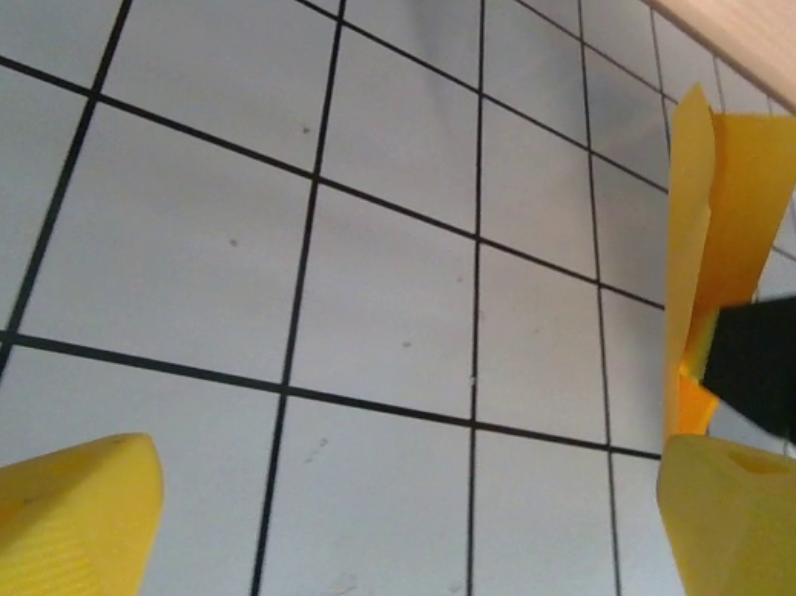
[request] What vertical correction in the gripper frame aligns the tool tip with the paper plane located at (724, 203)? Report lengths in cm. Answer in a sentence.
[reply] The up/down move of the end effector in its own frame that lines it up with the paper plane located at (724, 203) is 2.8 cm down.
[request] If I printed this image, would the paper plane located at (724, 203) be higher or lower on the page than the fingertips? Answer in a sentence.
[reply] The paper plane located at (724, 203) is higher in the image.
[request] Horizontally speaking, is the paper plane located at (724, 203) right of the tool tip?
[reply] yes
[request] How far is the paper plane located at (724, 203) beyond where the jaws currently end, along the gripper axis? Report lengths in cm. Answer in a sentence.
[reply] The fingertips would draw even with the paper plane located at (724, 203) after a forward move of 17.4 cm.
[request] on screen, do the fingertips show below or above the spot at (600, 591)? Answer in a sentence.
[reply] The fingertips appear above the spot at (600, 591) in the photo.
